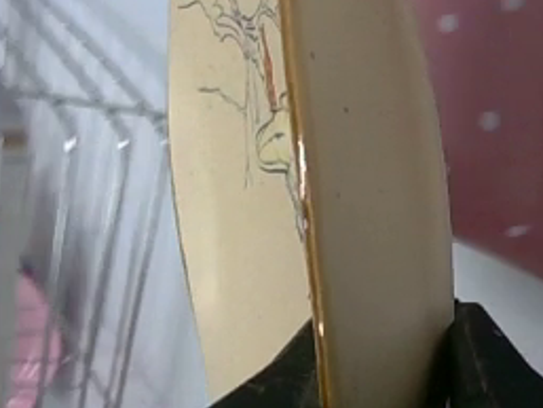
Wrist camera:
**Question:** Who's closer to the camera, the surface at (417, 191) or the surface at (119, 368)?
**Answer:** The surface at (417, 191)

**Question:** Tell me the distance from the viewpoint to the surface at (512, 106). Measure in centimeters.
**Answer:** 27.2 centimetres

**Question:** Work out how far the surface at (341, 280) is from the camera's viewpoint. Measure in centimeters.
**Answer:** 10.2 centimetres

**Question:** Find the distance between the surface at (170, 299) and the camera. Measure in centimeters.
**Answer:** 51.9 centimetres

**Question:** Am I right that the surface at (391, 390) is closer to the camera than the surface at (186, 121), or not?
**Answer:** Yes

